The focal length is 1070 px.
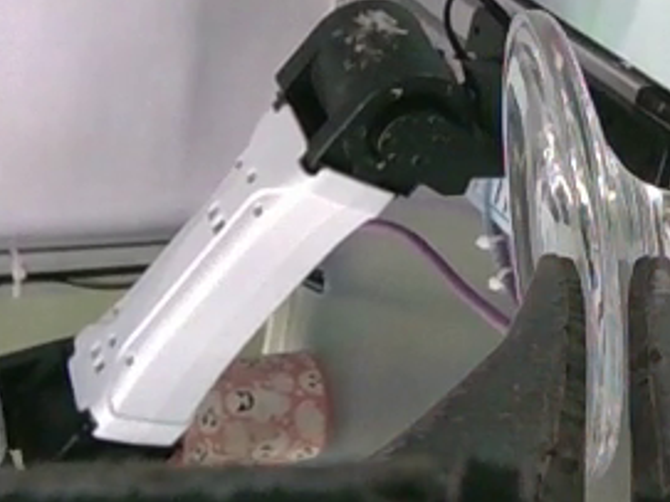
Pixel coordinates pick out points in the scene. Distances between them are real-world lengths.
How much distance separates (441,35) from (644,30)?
20.7 centimetres

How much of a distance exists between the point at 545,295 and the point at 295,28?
753mm

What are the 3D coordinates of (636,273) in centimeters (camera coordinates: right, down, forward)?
(3.7, 0.3, 12.8)

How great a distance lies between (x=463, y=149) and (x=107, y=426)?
0.227 m

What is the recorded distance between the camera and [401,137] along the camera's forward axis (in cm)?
50.2

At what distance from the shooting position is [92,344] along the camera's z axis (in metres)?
0.593

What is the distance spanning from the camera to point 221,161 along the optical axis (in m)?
0.894

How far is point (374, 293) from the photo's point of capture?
809mm

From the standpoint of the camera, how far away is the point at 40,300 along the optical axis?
0.860m

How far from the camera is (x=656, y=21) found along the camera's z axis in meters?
0.506

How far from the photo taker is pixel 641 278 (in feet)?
0.415

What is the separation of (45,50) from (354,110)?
1.215ft

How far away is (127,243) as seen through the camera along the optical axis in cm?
88.6

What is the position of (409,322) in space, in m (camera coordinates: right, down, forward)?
(0.054, 0.049, 0.761)

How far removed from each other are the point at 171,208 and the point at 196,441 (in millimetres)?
187

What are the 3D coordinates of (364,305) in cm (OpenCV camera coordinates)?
(2.5, 4.0, 82.7)

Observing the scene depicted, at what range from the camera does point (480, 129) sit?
514 millimetres
